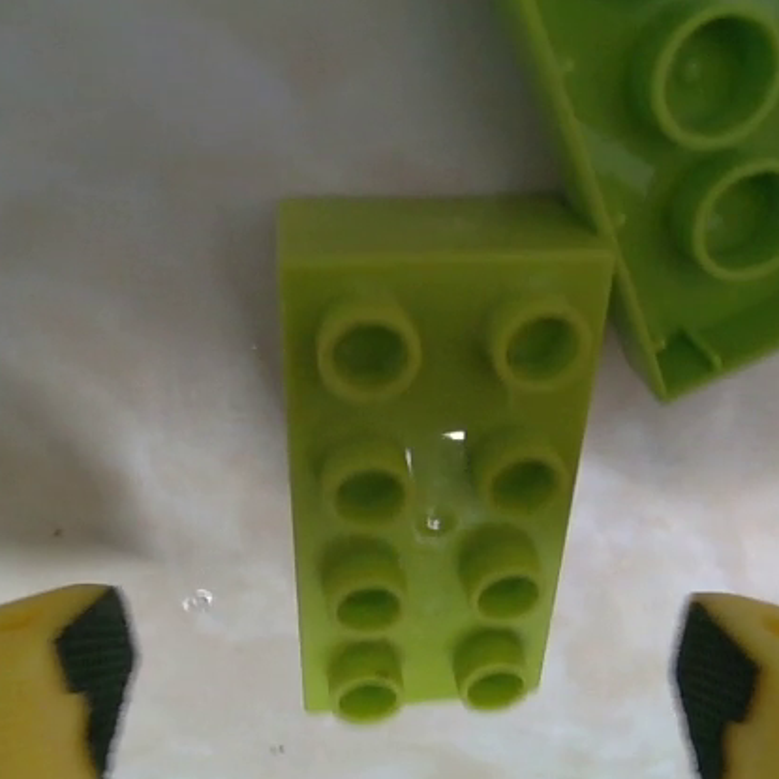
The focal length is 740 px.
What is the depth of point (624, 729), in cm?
13.9
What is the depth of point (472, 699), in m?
0.10
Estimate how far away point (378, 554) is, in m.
0.08
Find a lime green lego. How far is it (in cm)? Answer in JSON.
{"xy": [442, 320], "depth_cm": 7.0}
